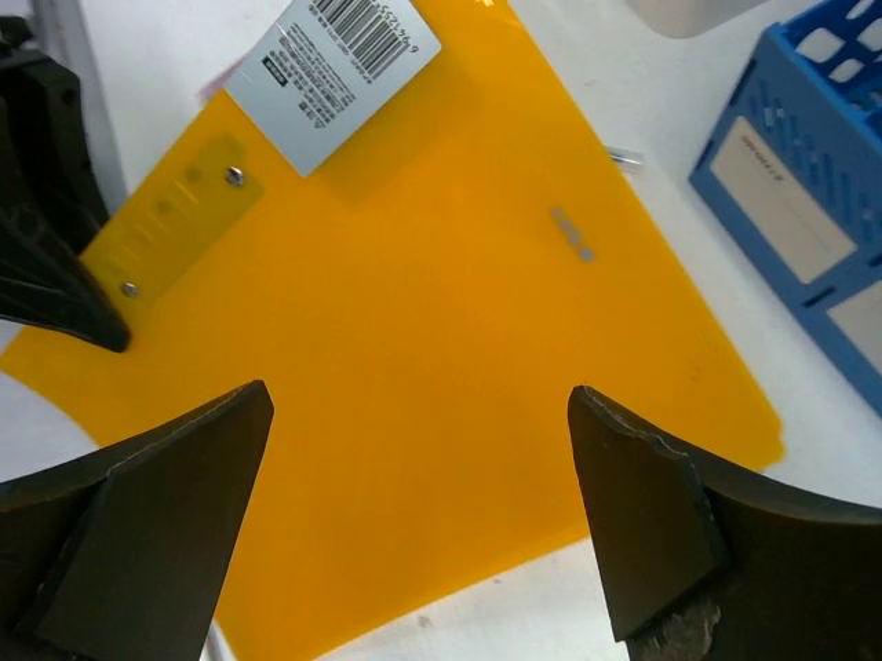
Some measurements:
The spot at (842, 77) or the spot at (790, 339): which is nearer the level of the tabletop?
spot at (790, 339)
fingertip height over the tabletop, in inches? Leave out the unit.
7.4
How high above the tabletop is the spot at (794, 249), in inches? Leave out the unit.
1.7
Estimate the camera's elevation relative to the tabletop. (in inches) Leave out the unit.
13.1
